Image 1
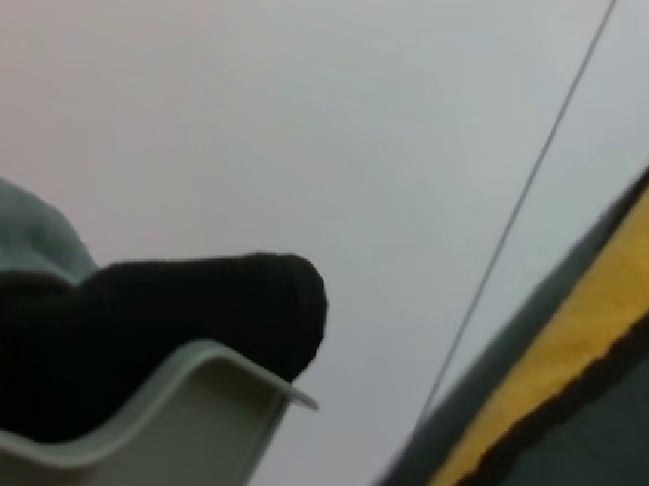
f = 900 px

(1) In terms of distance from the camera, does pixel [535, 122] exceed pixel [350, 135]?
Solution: yes
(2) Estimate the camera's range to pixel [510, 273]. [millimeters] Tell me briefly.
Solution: Maybe 622 mm.
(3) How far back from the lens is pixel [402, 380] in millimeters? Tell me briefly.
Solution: Pixel [402, 380] sits about 583 mm away.
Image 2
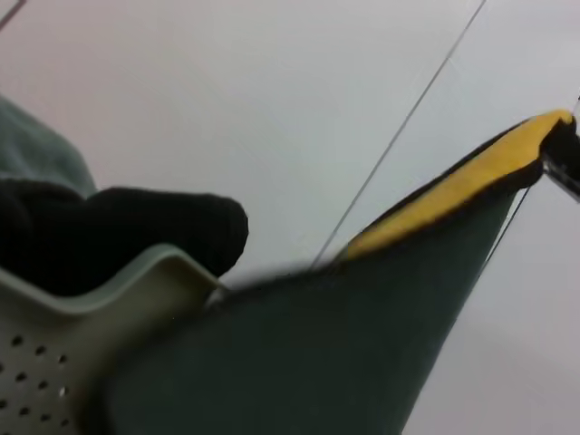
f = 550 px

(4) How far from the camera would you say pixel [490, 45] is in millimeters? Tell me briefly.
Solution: Roughly 698 mm.
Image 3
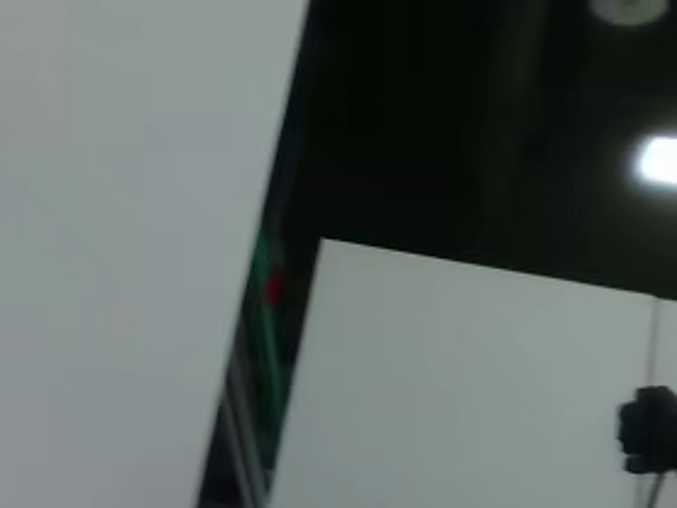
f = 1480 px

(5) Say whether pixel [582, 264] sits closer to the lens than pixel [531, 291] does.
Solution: no
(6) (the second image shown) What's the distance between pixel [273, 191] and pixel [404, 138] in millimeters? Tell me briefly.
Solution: Close to 191 mm.
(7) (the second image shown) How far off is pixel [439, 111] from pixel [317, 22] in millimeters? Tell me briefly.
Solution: Roughly 211 mm in a straight line.
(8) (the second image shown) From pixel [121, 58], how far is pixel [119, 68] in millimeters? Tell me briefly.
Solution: Approximately 8 mm.
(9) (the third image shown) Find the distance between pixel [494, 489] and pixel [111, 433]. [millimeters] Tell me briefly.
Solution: roughly 740 mm
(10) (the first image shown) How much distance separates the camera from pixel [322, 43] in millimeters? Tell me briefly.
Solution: Pixel [322, 43] sits about 520 mm away.
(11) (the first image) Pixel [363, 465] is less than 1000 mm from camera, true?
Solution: yes
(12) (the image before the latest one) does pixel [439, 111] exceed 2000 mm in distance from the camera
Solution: no
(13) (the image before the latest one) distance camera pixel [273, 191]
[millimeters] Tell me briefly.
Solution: Its depth is about 544 mm.
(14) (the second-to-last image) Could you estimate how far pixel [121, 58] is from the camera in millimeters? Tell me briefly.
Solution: I'd say 426 mm.
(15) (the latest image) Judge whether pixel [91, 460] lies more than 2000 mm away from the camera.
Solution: no
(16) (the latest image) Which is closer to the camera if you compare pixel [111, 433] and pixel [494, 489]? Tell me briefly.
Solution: Pixel [111, 433] is closer.
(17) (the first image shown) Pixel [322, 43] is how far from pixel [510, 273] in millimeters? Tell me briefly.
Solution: Estimated: 215 mm.
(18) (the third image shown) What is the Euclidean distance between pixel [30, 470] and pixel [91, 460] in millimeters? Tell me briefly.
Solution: I'd say 38 mm.
